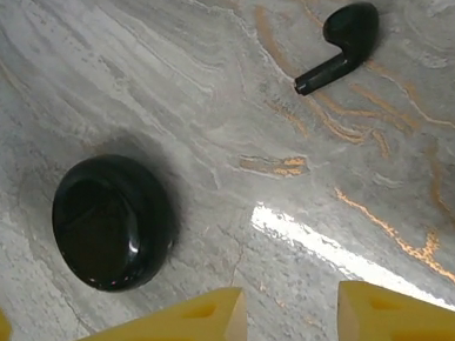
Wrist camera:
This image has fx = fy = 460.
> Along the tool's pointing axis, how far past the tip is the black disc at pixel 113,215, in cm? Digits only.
5.9
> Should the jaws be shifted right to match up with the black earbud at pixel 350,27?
Yes
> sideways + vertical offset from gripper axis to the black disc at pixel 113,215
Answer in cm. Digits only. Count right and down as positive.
(-5.9, 2.0)
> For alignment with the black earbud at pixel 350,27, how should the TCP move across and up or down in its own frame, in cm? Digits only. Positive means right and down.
(1.6, -4.5)
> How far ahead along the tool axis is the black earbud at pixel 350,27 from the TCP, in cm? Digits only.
5.0
